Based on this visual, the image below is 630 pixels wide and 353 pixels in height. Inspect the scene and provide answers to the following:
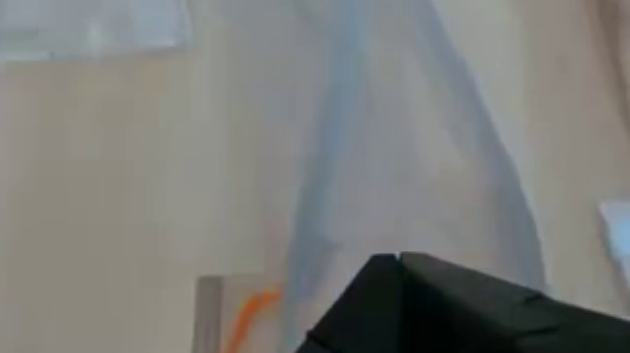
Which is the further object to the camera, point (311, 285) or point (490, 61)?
point (490, 61)

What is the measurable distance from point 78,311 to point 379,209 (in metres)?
0.11

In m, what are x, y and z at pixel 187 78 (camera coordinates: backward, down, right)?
(-0.272, -0.041, -0.052)

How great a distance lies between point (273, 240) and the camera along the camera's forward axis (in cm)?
24.4

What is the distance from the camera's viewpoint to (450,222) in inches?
9.87

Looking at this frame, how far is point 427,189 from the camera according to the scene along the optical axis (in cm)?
25.6

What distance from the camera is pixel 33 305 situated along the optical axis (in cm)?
23.0

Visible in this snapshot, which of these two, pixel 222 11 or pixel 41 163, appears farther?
pixel 222 11

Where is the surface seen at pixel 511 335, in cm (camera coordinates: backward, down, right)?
(-6.2, 1.5, 1.9)

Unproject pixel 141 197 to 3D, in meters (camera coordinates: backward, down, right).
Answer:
(-0.249, 0.008, -0.065)

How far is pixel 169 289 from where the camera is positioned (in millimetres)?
235

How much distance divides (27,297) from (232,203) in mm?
78

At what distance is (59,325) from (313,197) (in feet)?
0.33

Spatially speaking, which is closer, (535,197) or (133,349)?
(133,349)

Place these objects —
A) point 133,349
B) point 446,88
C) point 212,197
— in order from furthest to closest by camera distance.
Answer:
point 446,88 > point 212,197 > point 133,349

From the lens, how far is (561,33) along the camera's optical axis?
29.3cm

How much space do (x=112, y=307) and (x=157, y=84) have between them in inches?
3.63

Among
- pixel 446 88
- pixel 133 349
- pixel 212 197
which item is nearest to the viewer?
pixel 133 349

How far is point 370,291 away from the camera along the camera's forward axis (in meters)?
0.09

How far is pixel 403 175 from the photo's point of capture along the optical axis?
25.8 centimetres

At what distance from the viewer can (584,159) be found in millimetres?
265

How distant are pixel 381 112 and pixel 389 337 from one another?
0.667 ft

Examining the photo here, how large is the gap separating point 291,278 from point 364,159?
57mm
